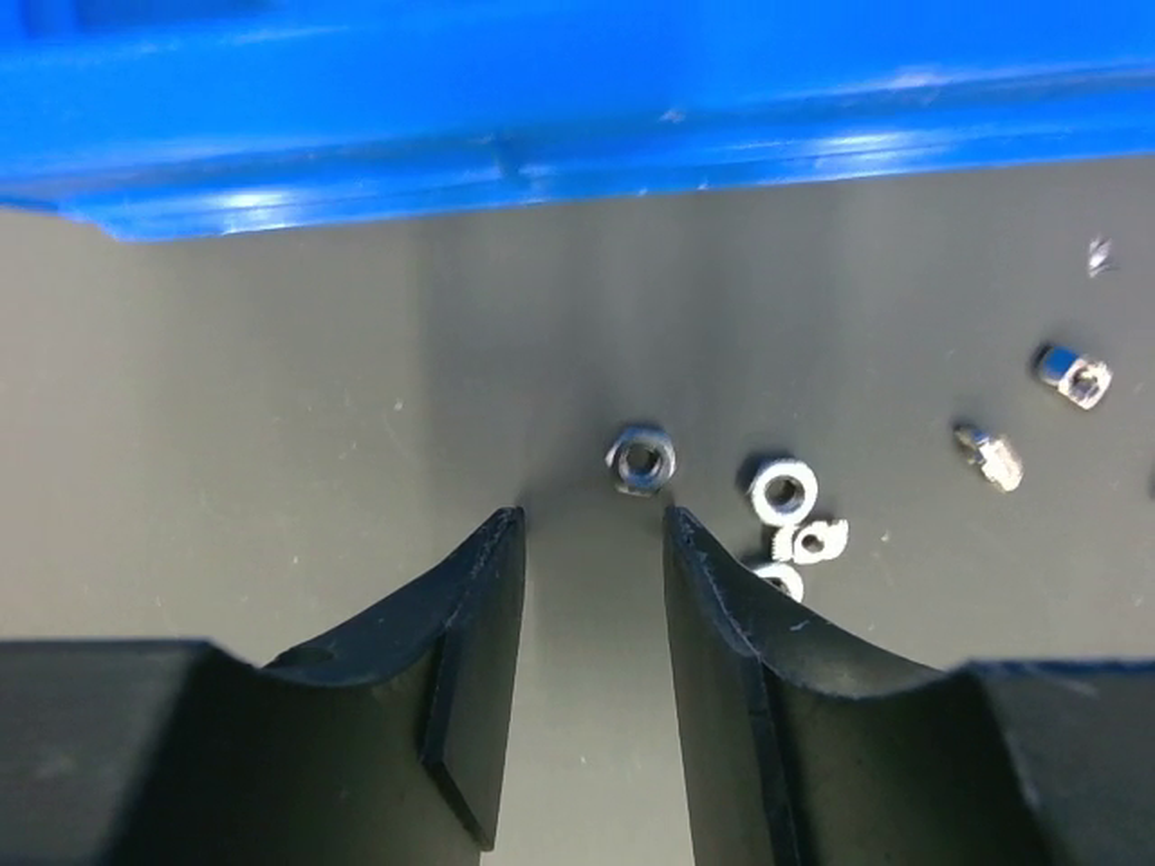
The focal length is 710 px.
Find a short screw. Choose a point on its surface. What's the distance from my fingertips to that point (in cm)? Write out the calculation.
Where the fingertips would meet: at (591, 525), depth ~ 14.9 cm
Short screw: at (988, 455), depth ~ 14.2 cm
Forward = object depth - fingertip depth = 14.2 - 14.9 = -0.7 cm
Right of the fingertips ~ 8.1 cm
Down from the fingertips ~ -1.5 cm
Straight-line distance = sqrt(forward**2 + right**2 + down**2) = sqrt((-0.7)**2 + 8.1**2 + (-1.5)**2) = 8.3 cm
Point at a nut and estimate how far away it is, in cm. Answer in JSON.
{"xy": [637, 455], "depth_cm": 14.9}
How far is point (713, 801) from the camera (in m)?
0.083
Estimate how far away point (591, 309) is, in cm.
14.4
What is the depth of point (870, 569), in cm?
15.3
